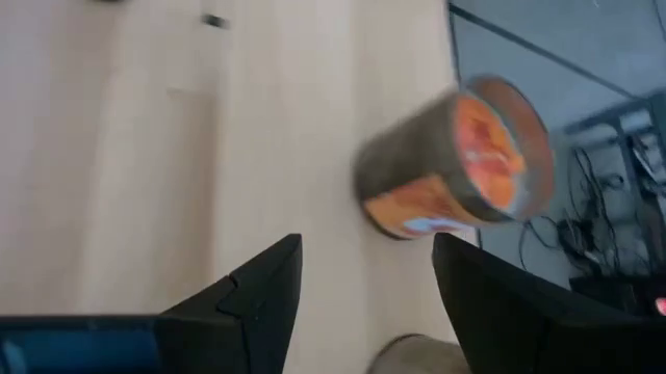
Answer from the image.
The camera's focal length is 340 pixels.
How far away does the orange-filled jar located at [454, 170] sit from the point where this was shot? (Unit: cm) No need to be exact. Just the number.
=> 15
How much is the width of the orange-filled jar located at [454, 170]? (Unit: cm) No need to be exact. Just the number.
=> 7
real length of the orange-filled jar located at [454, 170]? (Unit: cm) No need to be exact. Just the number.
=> 11
